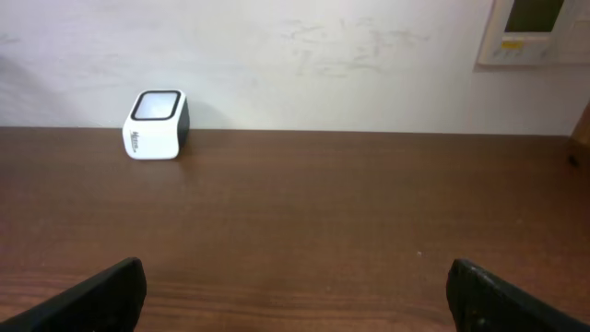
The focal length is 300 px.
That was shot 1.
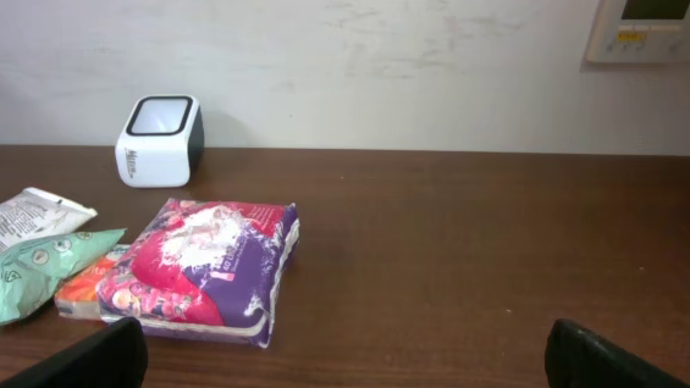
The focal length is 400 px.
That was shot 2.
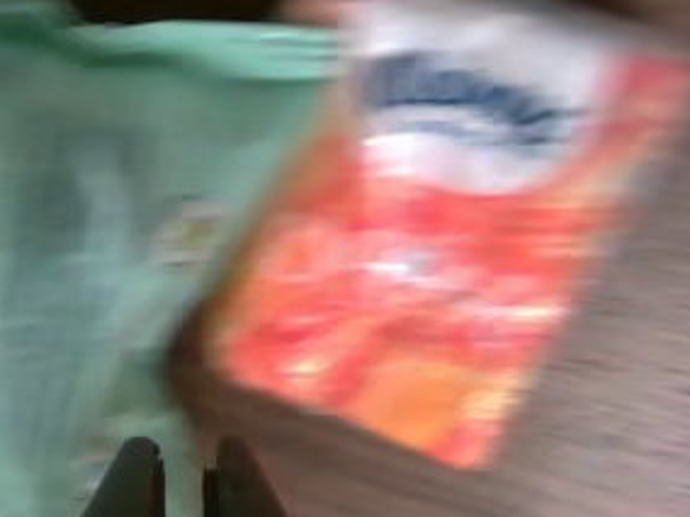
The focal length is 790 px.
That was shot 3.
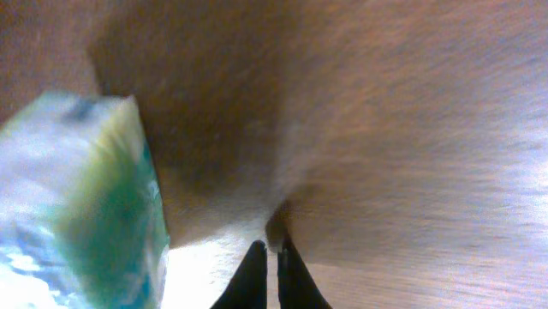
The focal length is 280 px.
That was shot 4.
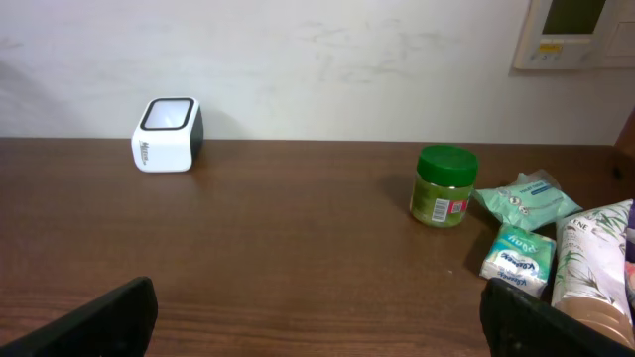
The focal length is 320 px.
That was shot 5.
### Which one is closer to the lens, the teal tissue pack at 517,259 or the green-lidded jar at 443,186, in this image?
the teal tissue pack

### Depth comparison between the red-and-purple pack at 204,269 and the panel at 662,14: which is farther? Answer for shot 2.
the panel

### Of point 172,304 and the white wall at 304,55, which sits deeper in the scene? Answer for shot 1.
the white wall at 304,55

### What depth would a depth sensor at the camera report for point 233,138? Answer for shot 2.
62 cm

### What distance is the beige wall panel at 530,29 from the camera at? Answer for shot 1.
50 cm

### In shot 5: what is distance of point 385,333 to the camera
27 cm

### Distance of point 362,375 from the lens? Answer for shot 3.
14 cm

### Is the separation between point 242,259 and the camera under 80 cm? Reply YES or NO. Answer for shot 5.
YES

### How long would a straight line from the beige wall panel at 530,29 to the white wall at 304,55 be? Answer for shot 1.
38 cm

